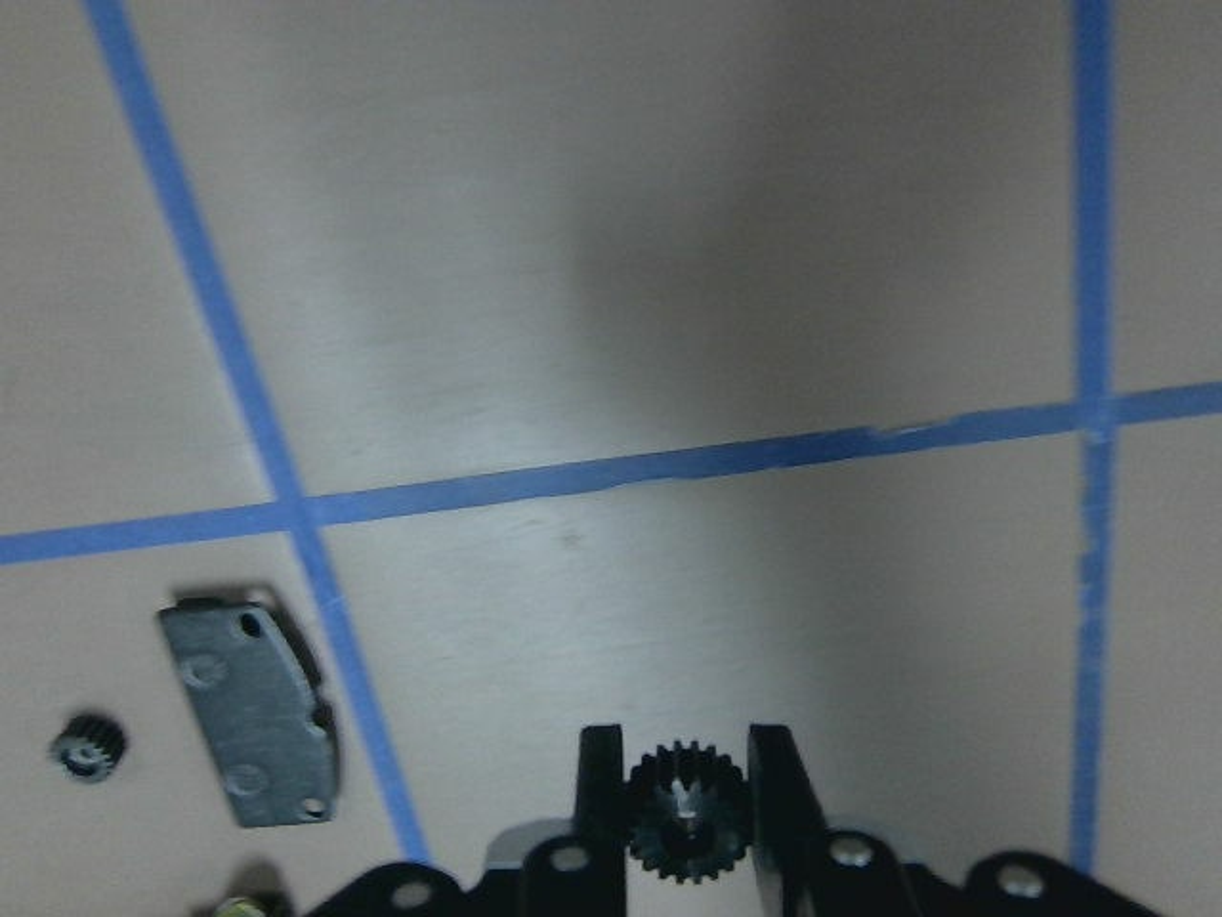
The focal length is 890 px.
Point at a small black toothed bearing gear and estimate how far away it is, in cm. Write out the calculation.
Position in the image: (90, 746)
Endpoints: (68, 775), (110, 721)
Span in the image = sqrt((110 - 68)^2 + (775 - 721)^2) = 68 px
Actual span ≈ 2.3 cm
Depth = focal length * actual span / span in the image = 890 * 2.3 / 68 = 30.1 cm
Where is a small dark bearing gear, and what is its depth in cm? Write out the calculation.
Position in the image: (690, 797)
Endpoints: (687, 745), (692, 879)
Span in the image = sqrt((692 - 687)^2 + (879 - 745)^2) = 134 px
Actual span ≈ 2.1 cm
Depth = focal length * actual span / span in the image = 890 * 2.1 / 134 = 13.9 cm
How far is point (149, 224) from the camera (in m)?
0.240
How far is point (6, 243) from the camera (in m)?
0.242
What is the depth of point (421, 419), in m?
0.261
